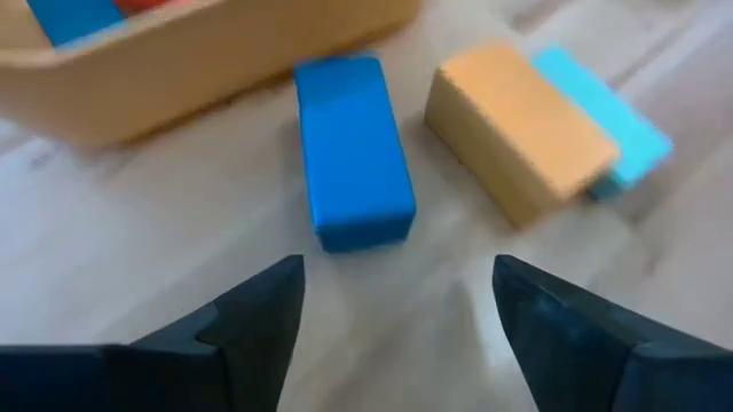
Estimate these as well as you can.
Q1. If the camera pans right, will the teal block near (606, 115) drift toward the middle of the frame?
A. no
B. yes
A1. B. yes

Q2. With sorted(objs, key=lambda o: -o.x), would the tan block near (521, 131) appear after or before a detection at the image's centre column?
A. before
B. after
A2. A. before

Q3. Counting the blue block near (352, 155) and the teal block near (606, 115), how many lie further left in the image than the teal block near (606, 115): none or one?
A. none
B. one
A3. B. one

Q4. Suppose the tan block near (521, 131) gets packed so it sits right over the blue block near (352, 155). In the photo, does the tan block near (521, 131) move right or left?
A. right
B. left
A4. B. left

